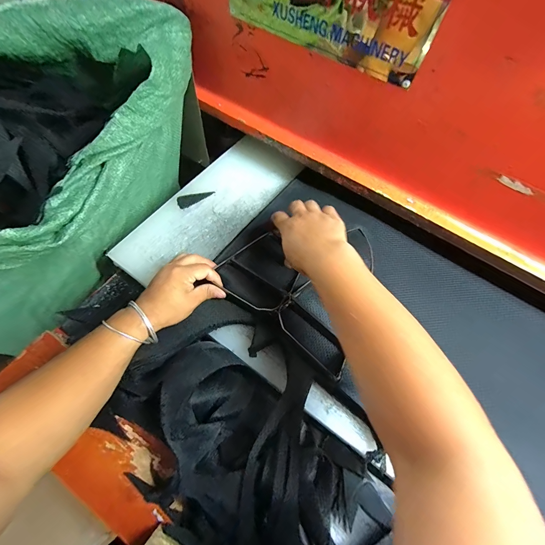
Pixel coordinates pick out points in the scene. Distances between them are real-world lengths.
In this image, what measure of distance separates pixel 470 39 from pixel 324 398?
0.44 metres

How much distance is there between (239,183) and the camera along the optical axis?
22.21 inches

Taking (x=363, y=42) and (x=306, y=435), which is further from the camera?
(x=306, y=435)

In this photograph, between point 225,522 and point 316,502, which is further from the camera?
point 316,502

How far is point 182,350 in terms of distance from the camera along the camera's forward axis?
16.23 inches

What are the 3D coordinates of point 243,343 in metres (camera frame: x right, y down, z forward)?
(-0.044, 0.107, 0.430)

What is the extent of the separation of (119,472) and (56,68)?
0.61 m

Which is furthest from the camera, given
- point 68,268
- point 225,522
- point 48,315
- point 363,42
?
point 48,315

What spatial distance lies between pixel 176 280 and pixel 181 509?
281 millimetres

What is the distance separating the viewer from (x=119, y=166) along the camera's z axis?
1.403 feet

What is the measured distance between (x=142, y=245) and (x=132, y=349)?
196 mm

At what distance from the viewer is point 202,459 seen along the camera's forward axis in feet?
1.09

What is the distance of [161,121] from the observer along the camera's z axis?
43.5 cm

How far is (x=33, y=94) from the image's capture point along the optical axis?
38.5 cm

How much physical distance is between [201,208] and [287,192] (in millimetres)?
164

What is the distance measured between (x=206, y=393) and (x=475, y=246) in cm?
45.6

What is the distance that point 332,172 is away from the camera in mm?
488

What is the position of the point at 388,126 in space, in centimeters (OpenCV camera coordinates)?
(17.0, -21.4, 41.7)

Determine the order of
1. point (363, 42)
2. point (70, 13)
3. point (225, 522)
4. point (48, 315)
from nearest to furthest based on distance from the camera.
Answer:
point (225, 522)
point (363, 42)
point (70, 13)
point (48, 315)

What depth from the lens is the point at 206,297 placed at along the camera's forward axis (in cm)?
41.3

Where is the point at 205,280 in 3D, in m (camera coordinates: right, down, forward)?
(-0.097, 0.012, 0.415)

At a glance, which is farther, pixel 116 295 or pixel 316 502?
pixel 116 295

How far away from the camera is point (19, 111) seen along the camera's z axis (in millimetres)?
369
